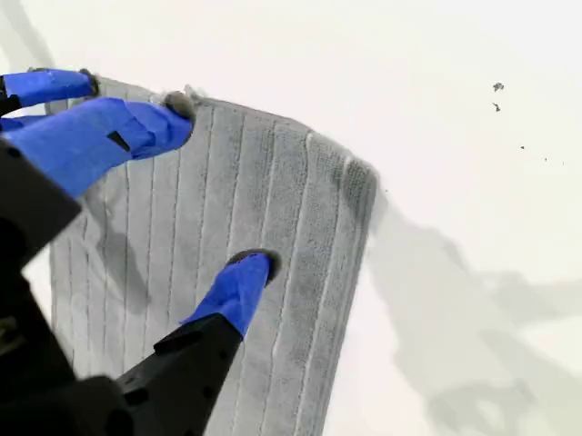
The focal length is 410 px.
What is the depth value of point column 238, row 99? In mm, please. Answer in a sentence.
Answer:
It's roughly 254 millimeters from the lens.
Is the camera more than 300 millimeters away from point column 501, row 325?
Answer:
no
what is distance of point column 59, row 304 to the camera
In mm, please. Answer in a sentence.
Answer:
It's 413 millimeters away.
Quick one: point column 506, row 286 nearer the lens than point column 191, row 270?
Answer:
yes
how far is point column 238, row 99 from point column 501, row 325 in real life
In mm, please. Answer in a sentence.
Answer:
I'd say 191 millimeters.
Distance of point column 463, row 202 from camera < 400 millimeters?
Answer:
yes
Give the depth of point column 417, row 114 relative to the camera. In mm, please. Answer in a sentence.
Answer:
The camera is 196 millimeters from point column 417, row 114.
